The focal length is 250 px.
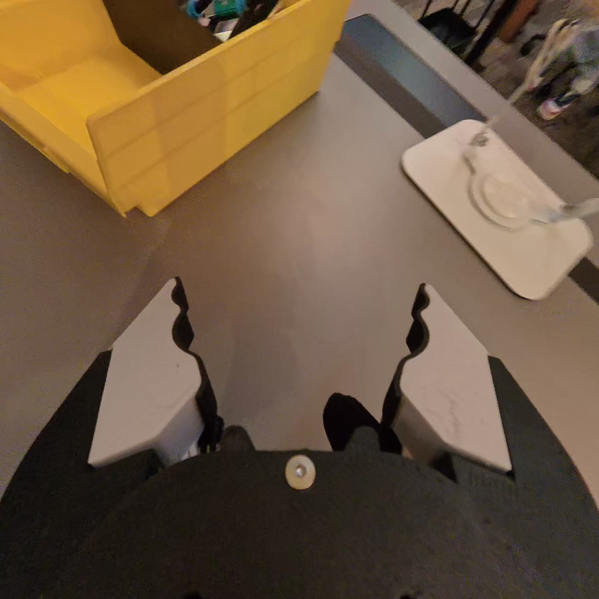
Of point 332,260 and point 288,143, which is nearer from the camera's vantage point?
point 332,260

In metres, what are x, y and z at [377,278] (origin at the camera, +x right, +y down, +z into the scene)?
(0.078, -0.021, 0.252)

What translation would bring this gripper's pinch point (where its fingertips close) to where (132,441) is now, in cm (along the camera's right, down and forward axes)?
(-3.9, 4.8, -9.4)

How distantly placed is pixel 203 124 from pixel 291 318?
17.1 centimetres

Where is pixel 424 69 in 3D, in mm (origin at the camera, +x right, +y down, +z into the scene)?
(182, -337, 368)

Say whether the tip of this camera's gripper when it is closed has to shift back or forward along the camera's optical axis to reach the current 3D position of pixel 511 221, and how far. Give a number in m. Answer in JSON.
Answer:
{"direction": "forward", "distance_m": 0.141}

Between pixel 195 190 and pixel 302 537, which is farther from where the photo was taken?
pixel 195 190

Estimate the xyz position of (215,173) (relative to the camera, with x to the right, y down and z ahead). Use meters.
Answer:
(-0.086, -0.128, 0.256)

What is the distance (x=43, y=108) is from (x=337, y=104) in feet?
1.005

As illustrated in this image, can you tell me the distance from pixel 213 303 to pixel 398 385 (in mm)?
179

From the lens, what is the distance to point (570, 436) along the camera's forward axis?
0.773ft

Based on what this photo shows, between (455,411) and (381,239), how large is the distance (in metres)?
0.226

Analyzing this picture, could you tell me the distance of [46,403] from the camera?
0.577 feet

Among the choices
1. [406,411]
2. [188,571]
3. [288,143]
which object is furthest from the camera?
[288,143]

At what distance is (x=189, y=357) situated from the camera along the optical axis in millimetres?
79

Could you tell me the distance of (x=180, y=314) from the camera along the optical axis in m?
0.097

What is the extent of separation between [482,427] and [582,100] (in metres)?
2.900

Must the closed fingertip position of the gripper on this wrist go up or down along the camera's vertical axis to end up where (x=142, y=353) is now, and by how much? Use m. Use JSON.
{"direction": "down", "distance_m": 0.032}

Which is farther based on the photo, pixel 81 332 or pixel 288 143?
pixel 288 143

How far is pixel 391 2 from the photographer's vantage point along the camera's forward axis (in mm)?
405

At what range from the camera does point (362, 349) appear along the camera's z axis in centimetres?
22.7

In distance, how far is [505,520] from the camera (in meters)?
0.047

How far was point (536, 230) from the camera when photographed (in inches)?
11.91

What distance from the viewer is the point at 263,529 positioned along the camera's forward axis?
0.042 metres

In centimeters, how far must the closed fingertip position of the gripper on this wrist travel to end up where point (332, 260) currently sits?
10.5

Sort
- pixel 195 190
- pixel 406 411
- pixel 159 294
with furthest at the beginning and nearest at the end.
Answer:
1. pixel 195 190
2. pixel 159 294
3. pixel 406 411
